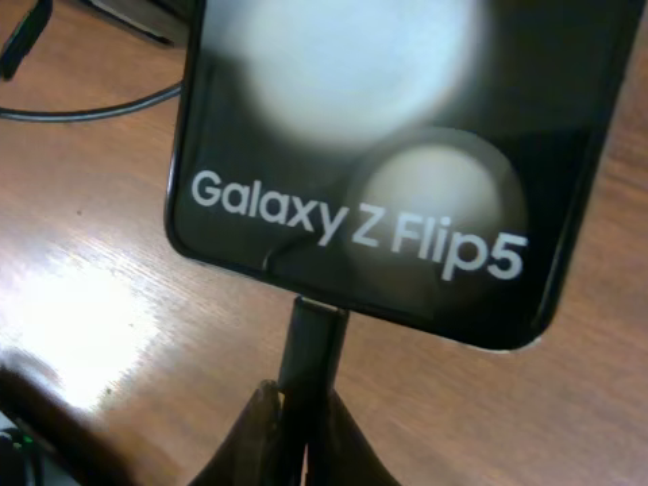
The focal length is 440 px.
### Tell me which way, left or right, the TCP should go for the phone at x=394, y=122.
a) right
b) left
a)

